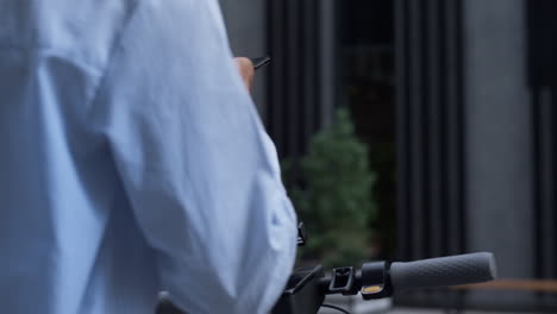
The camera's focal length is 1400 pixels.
Please report the distance between the lens and the black handlebar grip seen at (443, 271). Use feet. A rough figure will do. Answer in a sentence.
Answer: The depth is 6 ft.
I'd like the distance from the camera to the point at (155, 71). Use feet. A rough figure will do. Tell me briefly.
Answer: Somewhere near 5 ft.
Distance of the point at (80, 11) from the lens? Use feet. A rough figure will do. Tell me briefly.
Answer: Roughly 5 ft from the viewpoint.
Determine whether the point at (252, 132) is positioned at a distance of less than 8 ft from the camera. Answer yes or no.
Answer: yes
How far away does the point at (36, 186) sit from the point where this was shot? Use feet. A rough figure will do. Tell me briefly.
Answer: Maybe 5 ft.
Measure how far the black handlebar grip seen at (443, 271) and the point at (36, 186) are from each other. Use feet. A rough figure will do. Tell me briefly.
Answer: About 2 ft, straight-line.
